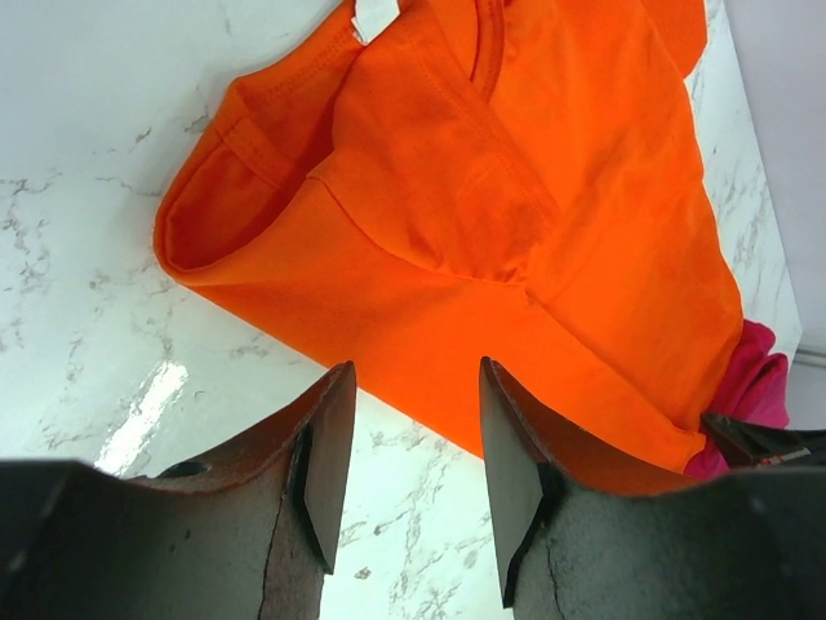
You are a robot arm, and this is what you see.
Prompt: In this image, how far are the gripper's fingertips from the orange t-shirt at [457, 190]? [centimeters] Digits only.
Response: 15.2

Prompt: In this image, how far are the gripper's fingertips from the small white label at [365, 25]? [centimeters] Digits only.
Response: 17.1

